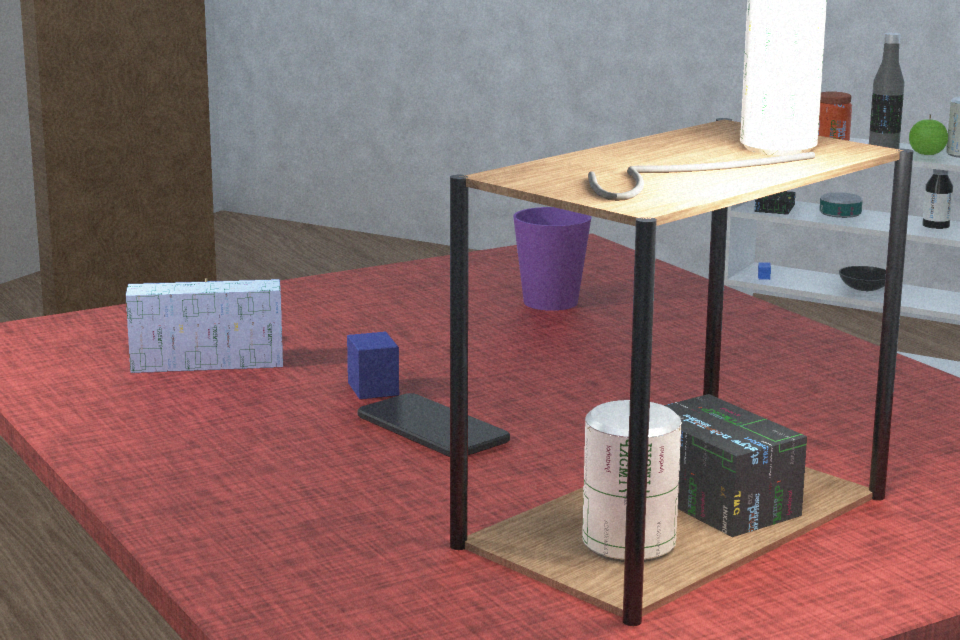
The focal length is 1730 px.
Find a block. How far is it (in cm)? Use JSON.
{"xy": [373, 365], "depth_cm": 169.8}
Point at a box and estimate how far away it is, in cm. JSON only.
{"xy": [204, 326], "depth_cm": 177.1}
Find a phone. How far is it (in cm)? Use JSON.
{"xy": [429, 423], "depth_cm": 162.0}
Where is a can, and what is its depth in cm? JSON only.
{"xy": [613, 480], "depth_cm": 132.0}
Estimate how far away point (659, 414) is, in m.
1.340
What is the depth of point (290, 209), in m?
5.876
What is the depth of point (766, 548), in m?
1.371
